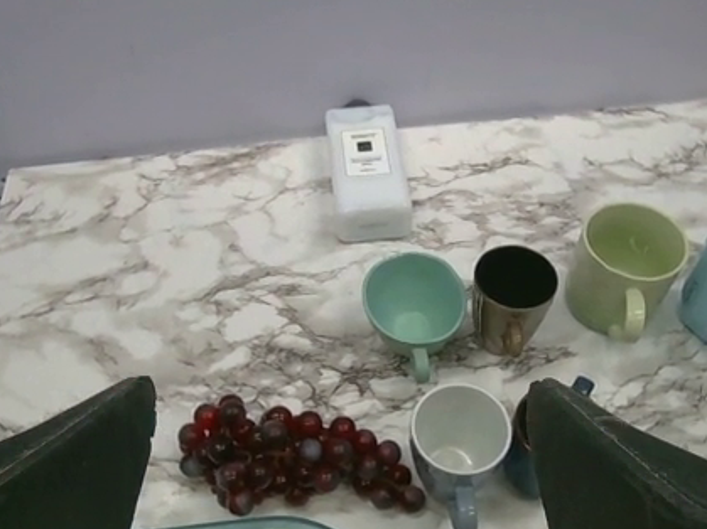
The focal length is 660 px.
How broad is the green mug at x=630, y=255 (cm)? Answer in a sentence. Measured across, the green mug at x=630, y=255 comes to 8 centimetres.
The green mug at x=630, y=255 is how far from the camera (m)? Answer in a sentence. From the lens, the green mug at x=630, y=255 is about 0.61 metres away.
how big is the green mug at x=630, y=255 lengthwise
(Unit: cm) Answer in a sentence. At its longest, the green mug at x=630, y=255 measures roughly 12 centimetres.
